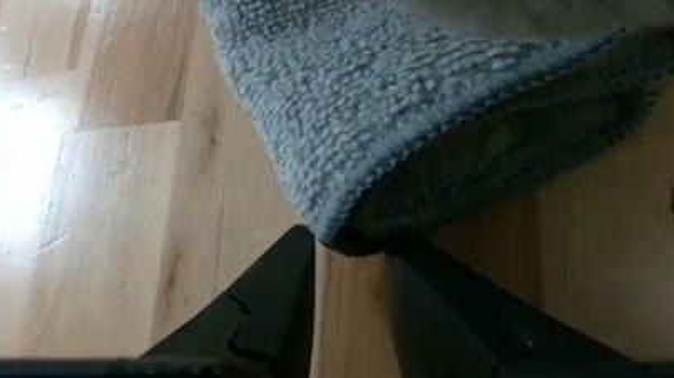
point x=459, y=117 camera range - 8.3 cm.
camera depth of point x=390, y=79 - 8.8 cm.
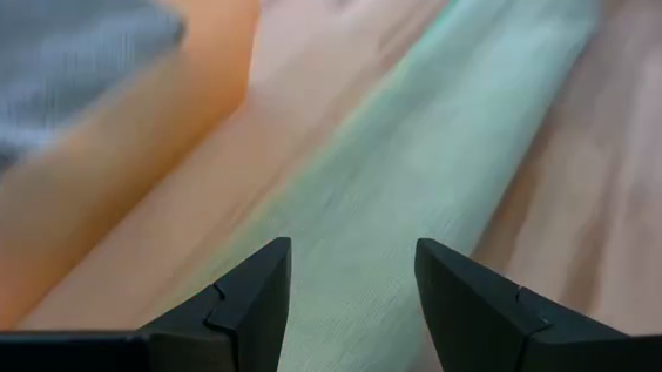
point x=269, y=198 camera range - 19.7 cm.
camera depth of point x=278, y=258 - 8.8 cm.
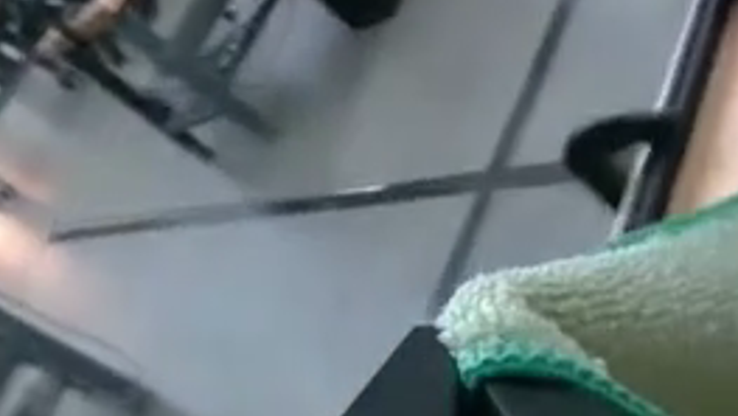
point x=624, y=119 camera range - 66.8 cm.
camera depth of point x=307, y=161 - 334.7 cm.
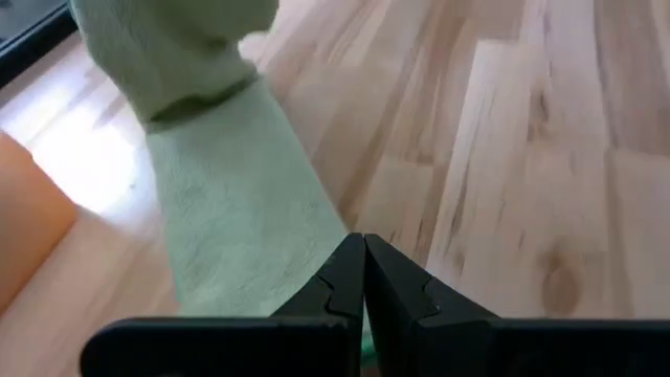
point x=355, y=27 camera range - 31.8 cm.
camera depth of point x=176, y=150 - 23.6 cm.
